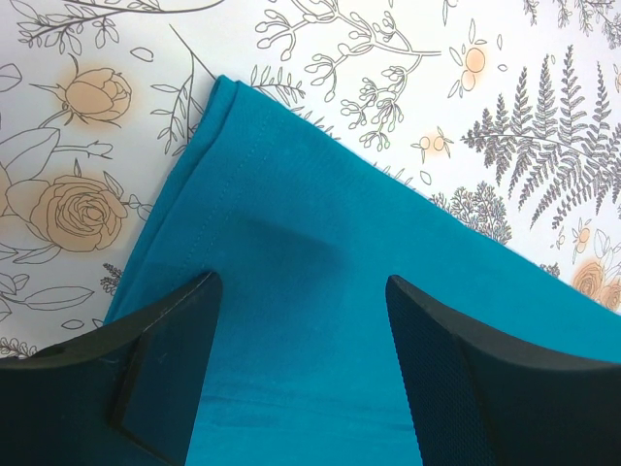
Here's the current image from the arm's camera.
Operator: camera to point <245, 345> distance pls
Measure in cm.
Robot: Depth: 16.3 centimeters.
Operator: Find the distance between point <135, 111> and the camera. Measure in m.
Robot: The camera is 0.128 meters from point <135, 111>.
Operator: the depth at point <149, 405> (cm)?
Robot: About 8.6 centimeters.
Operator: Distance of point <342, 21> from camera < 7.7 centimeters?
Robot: No.
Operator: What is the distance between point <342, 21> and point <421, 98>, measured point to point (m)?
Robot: I get 0.051 meters.
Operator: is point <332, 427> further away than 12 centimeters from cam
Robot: Yes.
